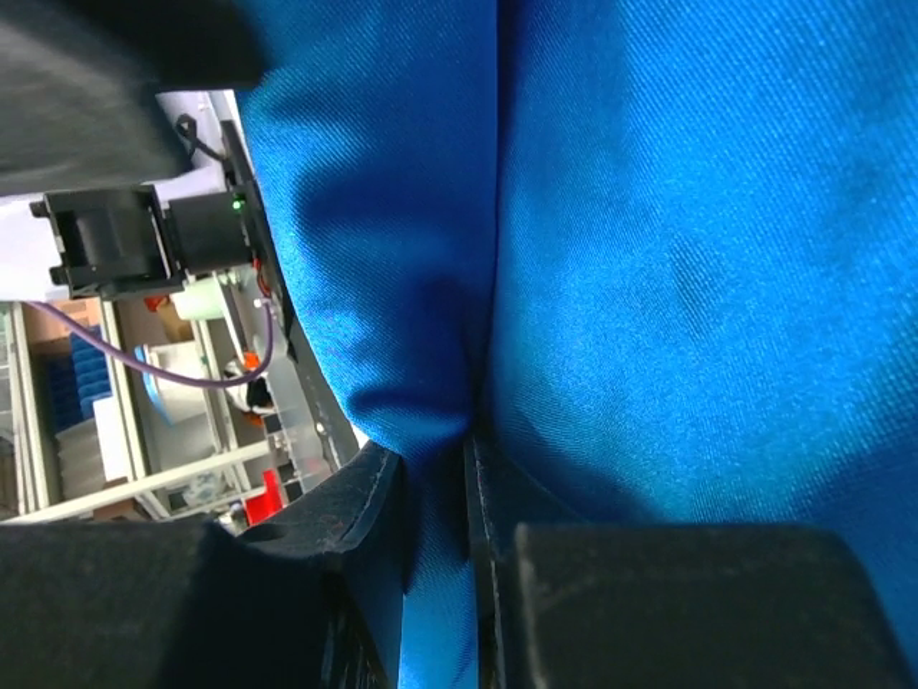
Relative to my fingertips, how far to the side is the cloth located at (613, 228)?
right: 1.2 inches

